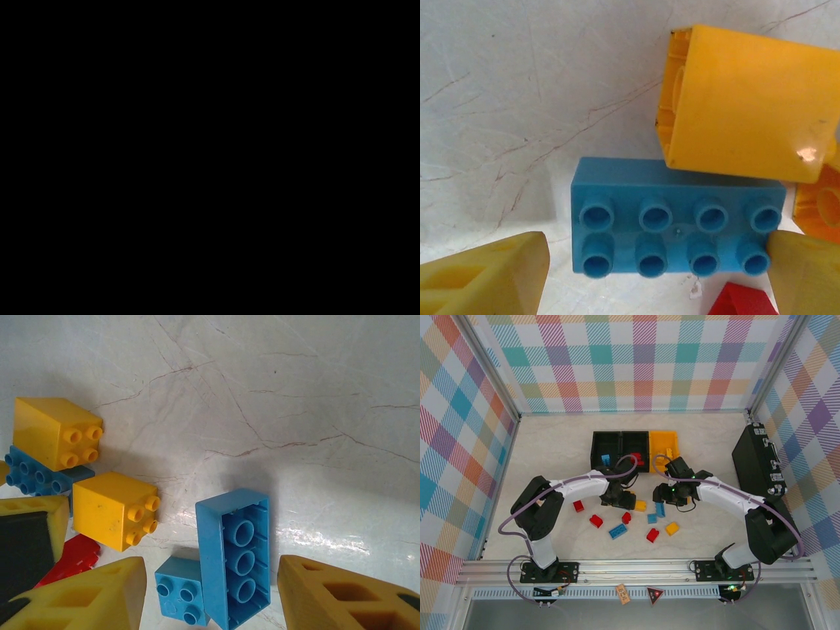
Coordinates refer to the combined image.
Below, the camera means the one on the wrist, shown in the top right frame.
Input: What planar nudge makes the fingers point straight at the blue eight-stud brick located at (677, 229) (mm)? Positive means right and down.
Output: (+6, -10)
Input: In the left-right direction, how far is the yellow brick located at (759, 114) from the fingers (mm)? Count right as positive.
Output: +23
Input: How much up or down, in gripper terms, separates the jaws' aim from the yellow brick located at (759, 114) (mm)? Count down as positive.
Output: -48
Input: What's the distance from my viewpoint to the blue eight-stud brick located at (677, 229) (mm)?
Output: 86
